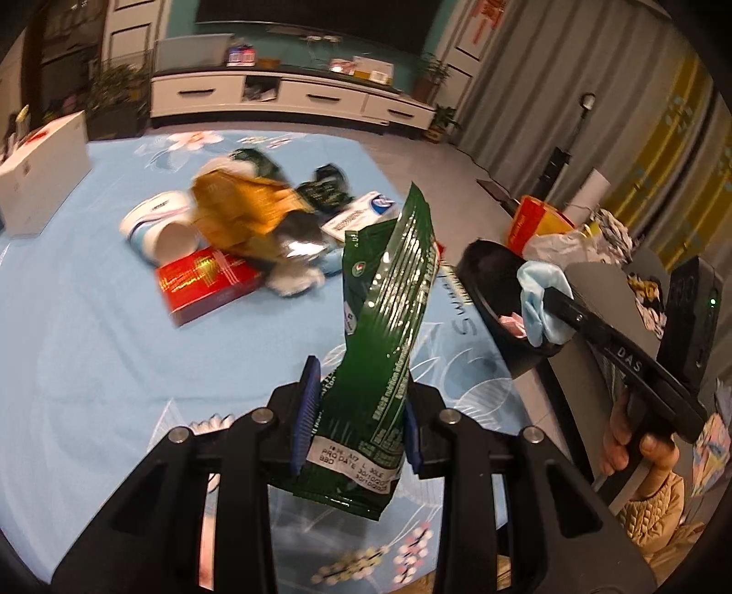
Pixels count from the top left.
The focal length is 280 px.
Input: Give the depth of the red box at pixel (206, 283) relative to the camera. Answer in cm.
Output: 22.3 cm
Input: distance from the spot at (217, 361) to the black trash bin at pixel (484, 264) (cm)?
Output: 44.4 cm
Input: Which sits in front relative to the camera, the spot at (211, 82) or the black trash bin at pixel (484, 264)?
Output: the black trash bin at pixel (484, 264)
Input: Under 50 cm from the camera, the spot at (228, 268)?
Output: yes
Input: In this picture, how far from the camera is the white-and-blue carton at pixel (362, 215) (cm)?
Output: 34.4 cm
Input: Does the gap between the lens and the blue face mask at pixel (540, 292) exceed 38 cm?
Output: no
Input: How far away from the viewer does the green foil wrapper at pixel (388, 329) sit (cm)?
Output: 9.1 cm
